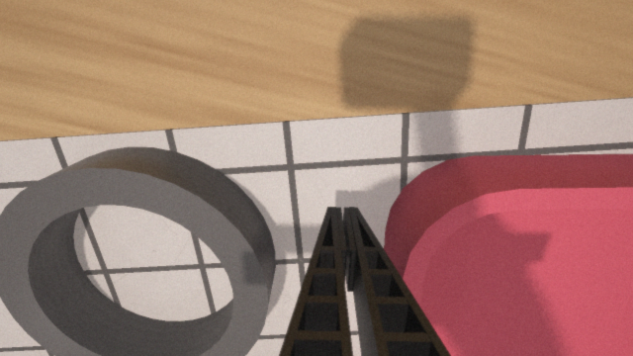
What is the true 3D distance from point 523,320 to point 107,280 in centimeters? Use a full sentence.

A string stretched from point 523,320 to point 107,280 would measure 19.7 cm.

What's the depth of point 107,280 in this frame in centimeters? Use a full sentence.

The depth at point 107,280 is 15.0 cm.

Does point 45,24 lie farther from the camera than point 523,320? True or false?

false

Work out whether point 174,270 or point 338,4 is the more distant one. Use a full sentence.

In terms of distance to the camera, between point 174,270 and point 338,4 the larger belongs to point 174,270.

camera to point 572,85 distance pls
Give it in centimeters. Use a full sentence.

The depth of point 572,85 is 11.8 cm.

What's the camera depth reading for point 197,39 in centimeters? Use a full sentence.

The camera is separated from point 197,39 by 11.3 cm.

